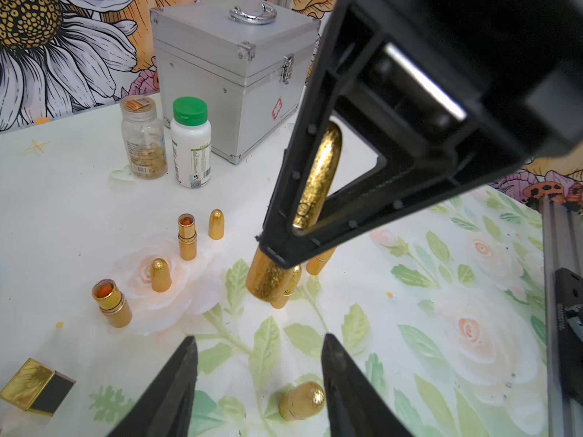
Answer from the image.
**How far apart are the gold bullet lipstick @ <319, 170> and the tabletop @ <34, 227> in real space, point to point? A rough figure will do.**
34 cm

**Tell me if point <549, 275> is farther away than the gold bullet lipstick @ <319, 170>. True or false?**
true

**Can you estimate how far point <331, 144> is from point <72, 286>? A rough figure will do.**
29 cm

**In this picture, how far from the camera is point <450, 373>? A rough figure will do.**
29 cm

**Depth reading at point <295, 161>? A rough figure will do.**
8 cm

**Which object has the greater depth, point <341, 371> or point <72, 286>?**
point <72, 286>

